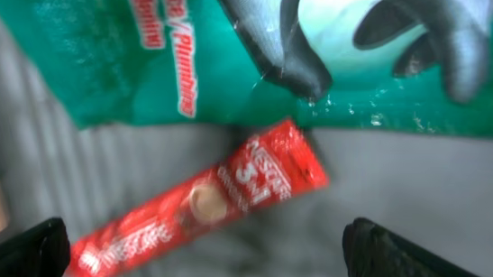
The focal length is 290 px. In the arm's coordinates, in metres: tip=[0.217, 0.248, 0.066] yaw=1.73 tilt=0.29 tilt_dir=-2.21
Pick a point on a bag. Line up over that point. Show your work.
Bag: at (331, 46)
Going straight down, the gripper lands at: (226, 184)
Error right in the picture ≈ 0.037 m
Error up in the picture ≈ 0.060 m
Picture right, in the arm's axes = (cos(yaw), sin(yaw)) = (cos(1.73), sin(1.73)) = (-0.159, 0.987)
Picture up, in the arm's axes = (-sin(yaw), cos(yaw)) = (-0.987, -0.159)
Move = error right × picture right + error up × picture up = 0.037 × (-0.159, 0.987) + 0.060 × (-0.987, -0.159) = (-0.065, 0.027) m
Target = tip + move = (0.217, 0.248) + (-0.065, 0.027) = (0.152, 0.275) m
Distance to move = √((-0.065)² + 0.027²) = 0.070 m
Lined up before moving (within 0.02 m)? 0.070 ≥ 0.02, so no
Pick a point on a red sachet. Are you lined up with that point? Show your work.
Red sachet: at (273, 170)
Going straight down, the gripper lands at: (226, 184)
Error right in the picture ≈ 0.020 m
Error up in the picture ≈ 0.009 m
Picture right, in the arm's axes = (cos(yaw), sin(yaw)) = (cos(1.73), sin(1.73)) = (-0.159, 0.987)
Picture up, in the arm's axes = (-sin(yaw), cos(yaw)) = (-0.987, -0.159)
Move = error right × picture right + error up × picture up = 0.020 × (-0.159, 0.987) + 0.009 × (-0.987, -0.159) = (-0.012, 0.018) m
Target = tip + move = (0.217, 0.248) + (-0.012, 0.018) = (0.205, 0.266) m
Distance to move = √((-0.012)² + 0.018²) = 0.022 m
Lined up (within 0.02 m)? 0.022 ≥ 0.02, so no
